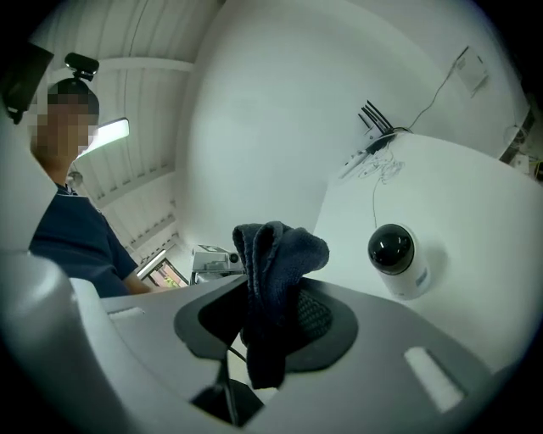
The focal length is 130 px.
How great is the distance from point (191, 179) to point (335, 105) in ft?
6.740

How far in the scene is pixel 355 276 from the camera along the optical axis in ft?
0.745

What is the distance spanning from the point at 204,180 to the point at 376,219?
1.898 meters

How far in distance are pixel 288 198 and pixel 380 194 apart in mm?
952

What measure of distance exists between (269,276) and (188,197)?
8.429 feet

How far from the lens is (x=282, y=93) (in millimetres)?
763

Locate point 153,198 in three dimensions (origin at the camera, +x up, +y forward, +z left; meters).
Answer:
(0.273, 2.039, 2.342)

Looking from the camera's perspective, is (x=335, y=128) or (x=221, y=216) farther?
(x=221, y=216)

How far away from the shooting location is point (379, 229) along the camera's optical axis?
0.133 m

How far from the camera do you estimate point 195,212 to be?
2314 millimetres

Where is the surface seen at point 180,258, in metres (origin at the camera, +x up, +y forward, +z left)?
(-1.666, 3.884, 3.198)

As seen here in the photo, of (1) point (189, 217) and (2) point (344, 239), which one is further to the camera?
(1) point (189, 217)

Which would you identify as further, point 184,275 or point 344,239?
point 184,275

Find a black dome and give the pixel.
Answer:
(394, 251)

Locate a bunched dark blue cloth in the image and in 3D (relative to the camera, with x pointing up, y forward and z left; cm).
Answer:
[274, 279], at (-4.6, 8.2, -0.3)

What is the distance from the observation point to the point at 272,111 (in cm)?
87.4

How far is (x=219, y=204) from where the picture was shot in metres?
1.816

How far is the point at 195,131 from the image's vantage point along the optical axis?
50.85 inches

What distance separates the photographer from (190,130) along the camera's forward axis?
4.317 feet
